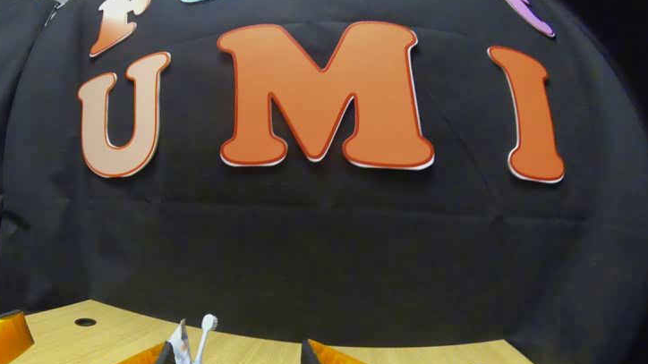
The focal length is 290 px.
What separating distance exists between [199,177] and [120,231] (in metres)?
0.248

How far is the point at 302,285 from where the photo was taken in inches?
18.77

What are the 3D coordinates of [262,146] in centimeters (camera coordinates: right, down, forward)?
(-9.9, -6.9, 47.3)

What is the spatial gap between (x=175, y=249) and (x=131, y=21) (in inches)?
26.70

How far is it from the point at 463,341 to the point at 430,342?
0.076 metres

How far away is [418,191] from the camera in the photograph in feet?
1.501

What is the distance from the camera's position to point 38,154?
1.683ft

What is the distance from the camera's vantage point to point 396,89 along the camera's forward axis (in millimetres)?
461

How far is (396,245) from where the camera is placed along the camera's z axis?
0.462 m

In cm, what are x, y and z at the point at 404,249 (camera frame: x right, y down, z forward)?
(13.9, 11.9, 46.2)

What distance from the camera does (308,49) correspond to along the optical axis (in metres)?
0.474

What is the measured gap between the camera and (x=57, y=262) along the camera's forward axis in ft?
1.645

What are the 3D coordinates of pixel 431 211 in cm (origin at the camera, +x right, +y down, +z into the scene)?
(18.2, 4.7, 45.6)

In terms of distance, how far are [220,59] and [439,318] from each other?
68.5 centimetres

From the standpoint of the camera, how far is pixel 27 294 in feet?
1.357

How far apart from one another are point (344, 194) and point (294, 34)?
342 mm

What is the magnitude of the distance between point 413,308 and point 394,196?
229 mm

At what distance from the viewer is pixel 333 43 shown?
0.473 meters
